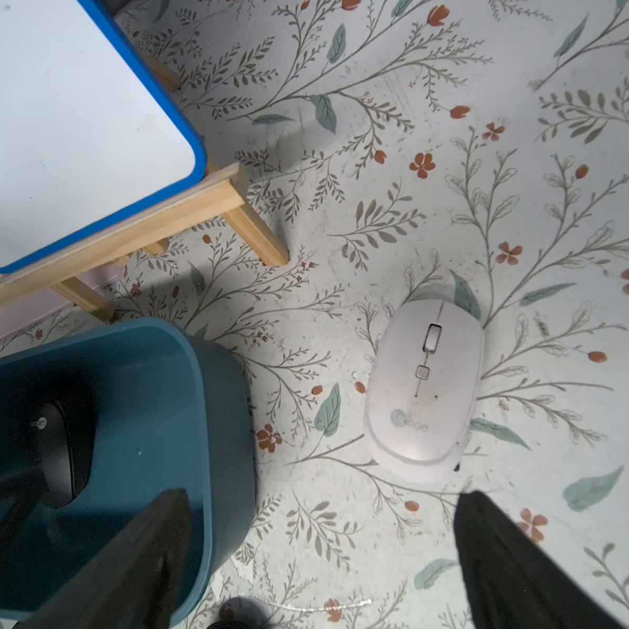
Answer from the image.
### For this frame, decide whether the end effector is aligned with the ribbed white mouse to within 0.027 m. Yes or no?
No

